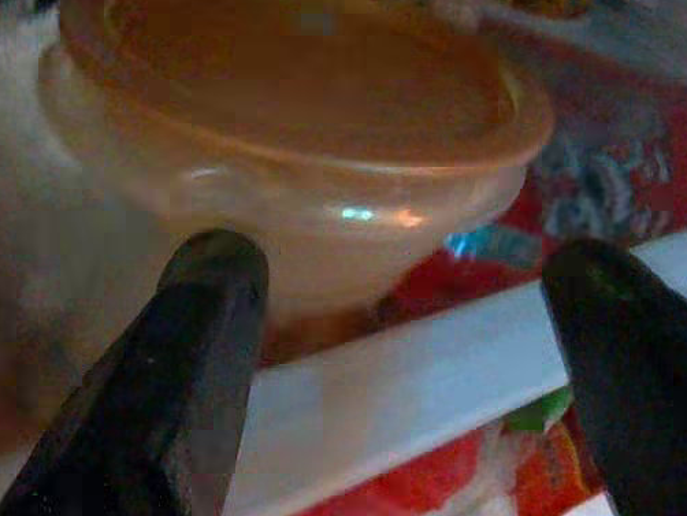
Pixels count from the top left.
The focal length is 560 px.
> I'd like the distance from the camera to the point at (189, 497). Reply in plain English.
The point at (189, 497) is at a depth of 6.3 cm.
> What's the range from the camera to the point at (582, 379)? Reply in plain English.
The point at (582, 379) appears at a camera distance of 8.6 cm.
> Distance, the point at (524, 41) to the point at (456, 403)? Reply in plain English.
The actual distance between the point at (524, 41) and the point at (456, 403) is close to 29.0 cm.
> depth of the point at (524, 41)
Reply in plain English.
The point at (524, 41) appears at a camera distance of 36.3 cm.
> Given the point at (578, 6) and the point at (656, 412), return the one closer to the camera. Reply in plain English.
Comparing the point at (578, 6) with the point at (656, 412), the nearer to the camera is the point at (656, 412).
